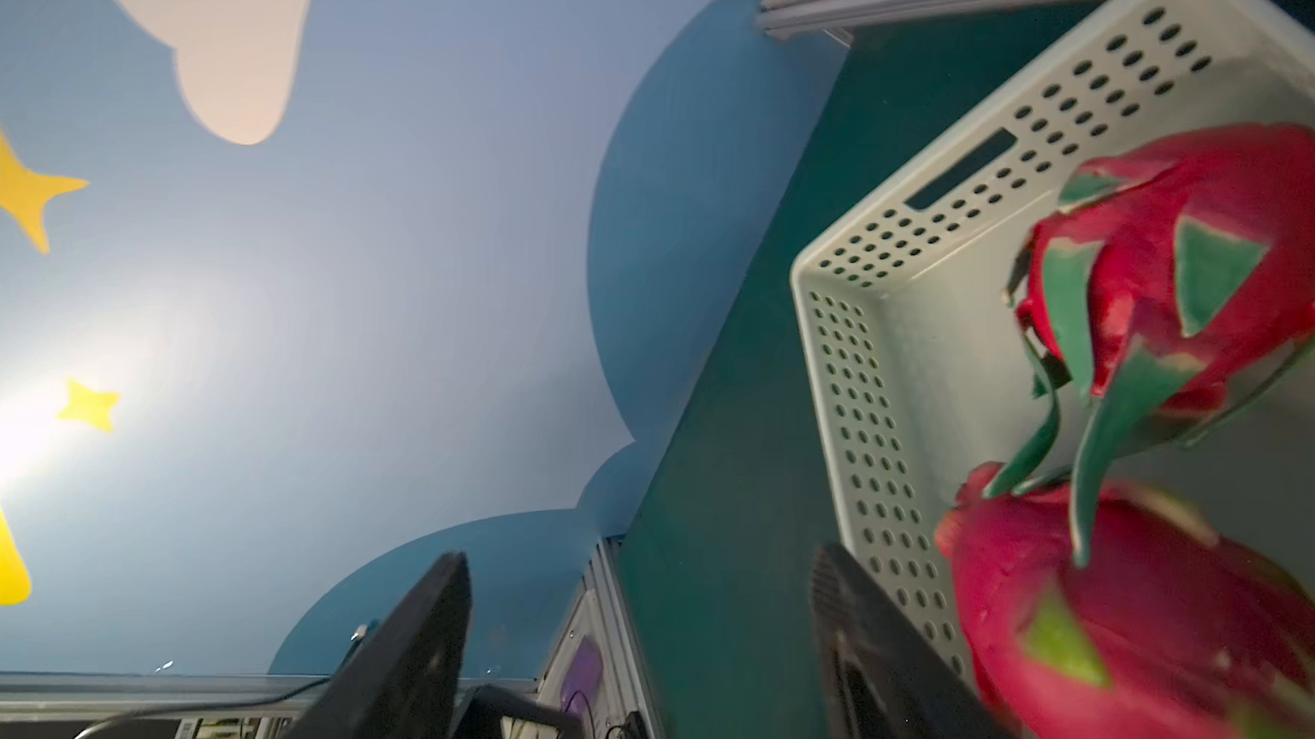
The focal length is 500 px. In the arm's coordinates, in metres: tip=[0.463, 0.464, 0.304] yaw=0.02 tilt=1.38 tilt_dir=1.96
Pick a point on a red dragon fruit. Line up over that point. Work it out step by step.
Red dragon fruit: at (1154, 655)
Spot straight below the gripper: (1153, 666)
Gap right in the picture ~ 0.001 m
Gap up in the picture ~ 0.003 m
Picture right, in the arm's axes = (cos(yaw), sin(yaw)) = (cos(0.02), sin(0.02)) = (1.000, 0.020)
Picture up, in the arm's axes = (-sin(yaw), cos(yaw)) = (-0.020, 1.000)
Move = gap right * picture right + gap up * picture up = 0.001 * (1.000, 0.020) + 0.003 * (-0.020, 1.000) = (0.001, 0.003) m
Target = tip + move = (0.463, 0.464) + (0.001, 0.003) = (0.464, 0.467) m
Distance to move = sqrt(0.001**2 + 0.003**2) = 0.003 m
Lined up before moving (within 0.02 m)? 0.003 < 0.02, so yes
